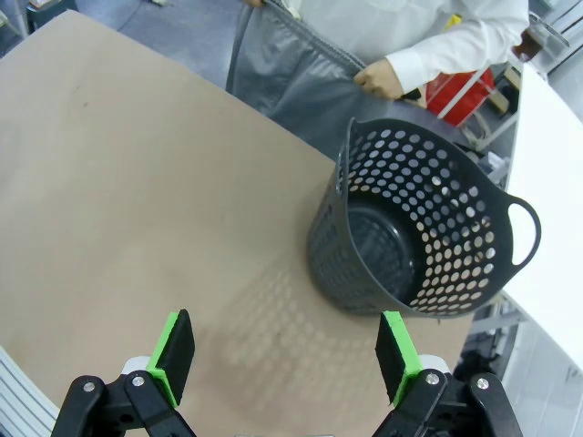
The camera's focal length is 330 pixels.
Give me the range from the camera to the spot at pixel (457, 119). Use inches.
Approx. 83.0 in
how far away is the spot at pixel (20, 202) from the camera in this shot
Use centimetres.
Approx. 41.6 cm
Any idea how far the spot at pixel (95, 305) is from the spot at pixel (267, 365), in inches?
Approx. 10.2 in
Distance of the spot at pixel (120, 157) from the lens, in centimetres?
Approx. 48.8 cm
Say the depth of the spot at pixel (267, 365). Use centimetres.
Approx. 43.4 cm
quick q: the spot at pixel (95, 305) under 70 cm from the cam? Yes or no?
Yes
